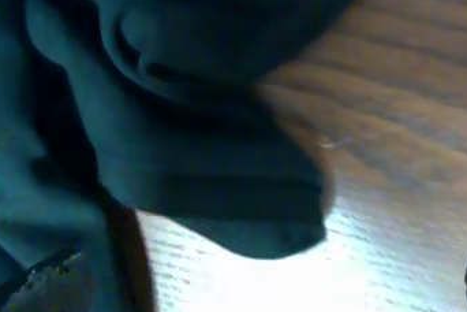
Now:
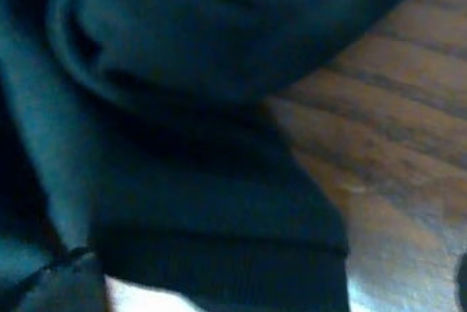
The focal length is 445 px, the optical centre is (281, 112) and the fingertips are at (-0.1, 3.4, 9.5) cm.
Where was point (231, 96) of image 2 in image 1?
[232, 82]
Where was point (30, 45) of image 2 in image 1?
[85, 54]
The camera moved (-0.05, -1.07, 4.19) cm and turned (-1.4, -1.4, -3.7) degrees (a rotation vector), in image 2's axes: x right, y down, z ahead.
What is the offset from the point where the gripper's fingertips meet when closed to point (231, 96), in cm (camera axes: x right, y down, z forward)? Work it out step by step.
Same point in image 1: (232, 82)
Lens distortion: small
Corrected for the turn = (232, 82) rotated by (1.4, 1.4, 3.7) degrees = (245, 68)
Parallax in y = 68 - 96 = -28 px
Pixels from centre = 68 - 112 = -44 px
Depth = (focal length · move down - pixels from centre · move ahead) / parallax = (445 · (-1.07) - (-44) · 4.19) / (-28) = (-476.15 - (-184.36)) / (-28) = -291.79 / (-28) = 10.4 cm
Right of the camera = (x - centre x) · depth / focal length = (231 - 281) · 10.4 / 445 = -1.2 cm
Down from the camera = (y - centre y) · depth / focal length = (96 - 112) · 10.4 / 445 = -0.4 cm
Offset = (right, down, depth) - fingertips = (-1.2, -0.4, 10.4) - (-0.1, 3.4, 9.5) = (-1.1, -3.8, 0.9) cm
Between the fingers? no
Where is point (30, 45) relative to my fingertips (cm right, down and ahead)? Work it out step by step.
Same point in image 1: (85, 54)
Lens distortion: small
Corrected for the turn = (85, 54) rotated by (1.4, 1.4, 3.7) degrees = (102, 31)
Parallax in x = 102 - 30 = 72 px
Pixels from centre = 102 - 281 = -179 px
Depth = (focal length · move right - pixels from centre · move ahead) / parallax = (445 · (-0.05) - (-179) · 4.19) / 72 = (-22.25 - (-750.01)) / 72 = 727.76 / 72 = 10.1 cm
Right of the camera = (x - centre x) · depth / focal length = (30 - 281) · 10.1 / 445 = -5.7 cm
Down from the camera = (y - centre y) · depth / focal length = (45 - 112) · 10.1 / 445 = -1.5 cm
Offset = (right, down, depth) - fingertips = (-5.7, -1.5, 10.1) - (-0.1, 3.4, 9.5) = (-5.6, -4.9, 0.6) cm
Between the fingers? no
